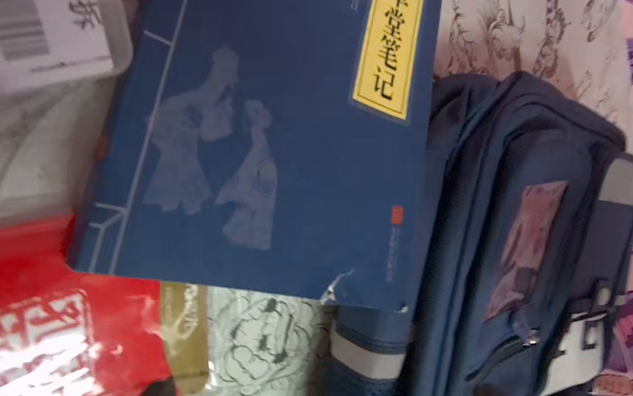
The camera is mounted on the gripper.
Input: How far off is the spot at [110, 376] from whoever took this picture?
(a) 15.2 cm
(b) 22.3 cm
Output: (a) 15.2 cm
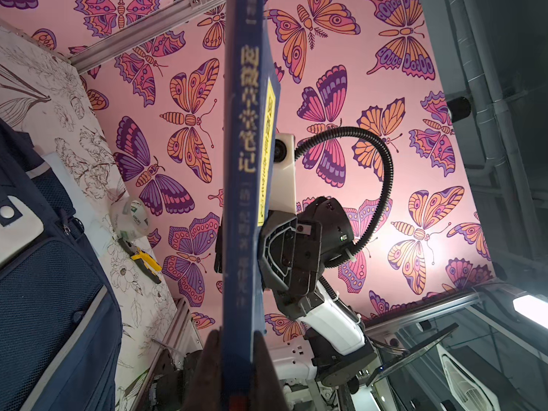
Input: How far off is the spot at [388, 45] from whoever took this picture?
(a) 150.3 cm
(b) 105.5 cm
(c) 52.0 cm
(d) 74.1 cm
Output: (d) 74.1 cm
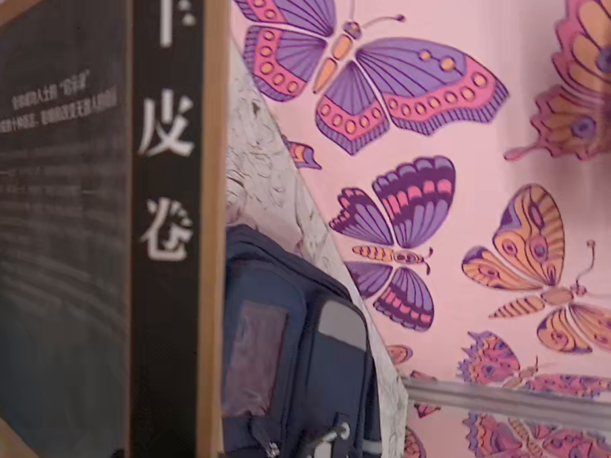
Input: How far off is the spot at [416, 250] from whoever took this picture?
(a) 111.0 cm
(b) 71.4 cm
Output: (b) 71.4 cm
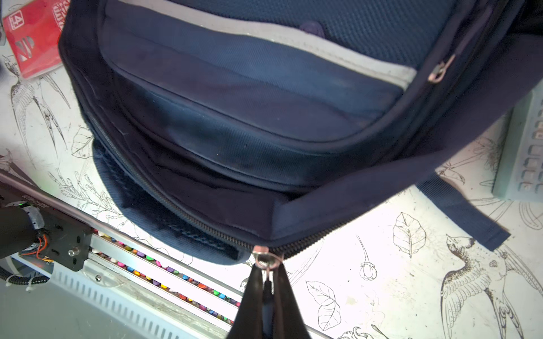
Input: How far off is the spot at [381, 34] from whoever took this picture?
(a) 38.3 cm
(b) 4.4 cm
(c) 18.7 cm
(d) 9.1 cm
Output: (d) 9.1 cm
